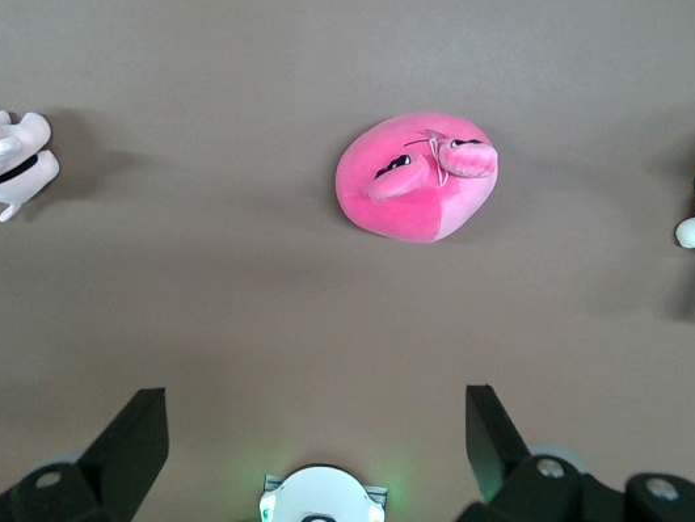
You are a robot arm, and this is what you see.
If the end effector should aim straight at the pink toy at 416,175, what in-plane move is needed (centimetres)? Number only. Use signs: + is right and down.
=> (7.8, -5.4)
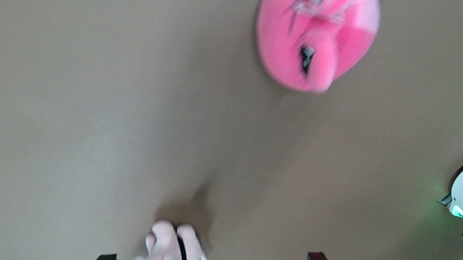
If the end effector should aim straight at the pink toy at 319,8, what in-plane move is needed (centimetres)? Number only. Use signs: + is right and down.
=> (10.0, -17.4)
